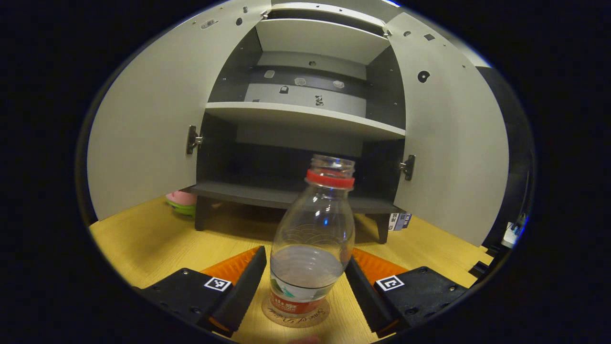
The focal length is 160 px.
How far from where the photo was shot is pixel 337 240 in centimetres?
9.6

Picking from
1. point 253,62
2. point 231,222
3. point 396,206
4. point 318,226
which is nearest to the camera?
point 318,226

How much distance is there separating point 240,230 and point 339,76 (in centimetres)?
72.3

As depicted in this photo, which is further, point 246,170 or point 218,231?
point 246,170

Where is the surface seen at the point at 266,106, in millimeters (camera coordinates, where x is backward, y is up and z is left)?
(-254, 143, 70)

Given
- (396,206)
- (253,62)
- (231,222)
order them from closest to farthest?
1. (396,206)
2. (231,222)
3. (253,62)

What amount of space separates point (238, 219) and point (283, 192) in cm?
16.6

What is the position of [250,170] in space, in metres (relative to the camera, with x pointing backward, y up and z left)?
(-0.534, 0.015, 0.194)

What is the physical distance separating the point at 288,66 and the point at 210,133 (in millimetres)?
469

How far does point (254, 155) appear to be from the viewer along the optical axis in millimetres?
520

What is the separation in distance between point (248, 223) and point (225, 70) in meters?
0.469

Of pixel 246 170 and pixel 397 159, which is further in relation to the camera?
pixel 246 170

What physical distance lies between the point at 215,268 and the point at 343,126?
0.376 m

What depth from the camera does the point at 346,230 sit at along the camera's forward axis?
10.0cm

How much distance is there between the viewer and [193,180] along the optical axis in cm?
25.5

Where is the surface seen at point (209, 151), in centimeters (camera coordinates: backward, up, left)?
(-31.9, 6.3, 23.1)

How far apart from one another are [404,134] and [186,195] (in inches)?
22.34

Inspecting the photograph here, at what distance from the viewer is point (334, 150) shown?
537mm

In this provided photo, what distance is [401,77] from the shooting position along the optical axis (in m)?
0.278

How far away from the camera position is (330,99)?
0.527 m

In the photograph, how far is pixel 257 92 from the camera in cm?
49.8

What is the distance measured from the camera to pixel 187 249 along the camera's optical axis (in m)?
0.215

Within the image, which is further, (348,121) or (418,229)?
(418,229)
